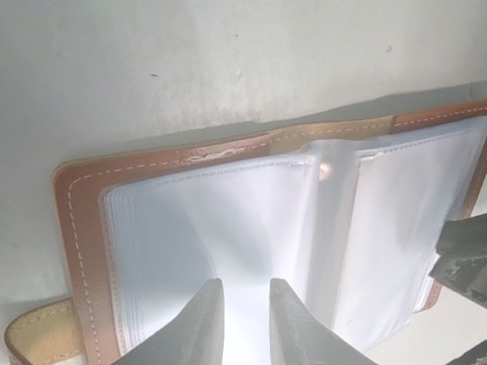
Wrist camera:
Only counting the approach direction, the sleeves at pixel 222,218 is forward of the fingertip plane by 1.1 cm.
